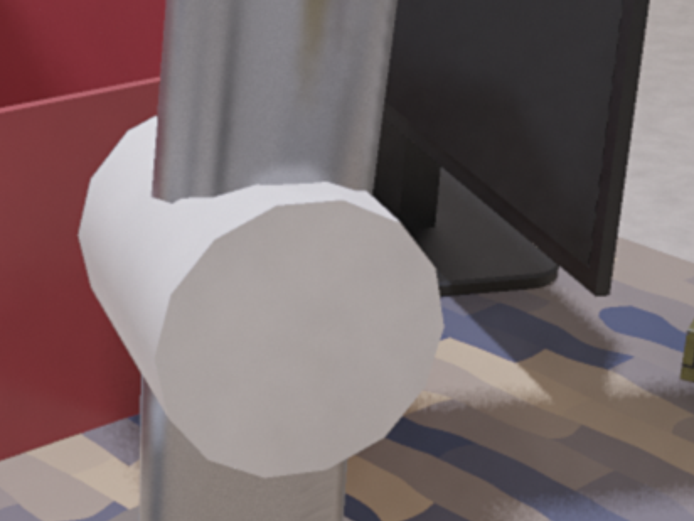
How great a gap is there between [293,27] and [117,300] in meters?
0.12

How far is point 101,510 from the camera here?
2.505 ft

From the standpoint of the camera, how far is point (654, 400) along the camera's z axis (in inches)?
35.60

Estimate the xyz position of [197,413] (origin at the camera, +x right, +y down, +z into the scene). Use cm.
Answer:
(-4.9, 5.0, 56.5)

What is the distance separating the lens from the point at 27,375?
792mm

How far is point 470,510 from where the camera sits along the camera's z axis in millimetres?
787

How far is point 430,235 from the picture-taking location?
107.3 cm

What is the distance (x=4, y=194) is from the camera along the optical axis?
0.75 metres

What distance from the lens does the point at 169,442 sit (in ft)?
1.99

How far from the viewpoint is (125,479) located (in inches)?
31.09

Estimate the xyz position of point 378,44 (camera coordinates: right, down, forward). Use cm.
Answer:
(1.0, -7.0, 56.6)

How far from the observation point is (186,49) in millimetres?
558

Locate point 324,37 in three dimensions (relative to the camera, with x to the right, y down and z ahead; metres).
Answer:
(-0.007, -0.070, 0.548)

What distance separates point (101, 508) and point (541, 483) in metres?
0.21
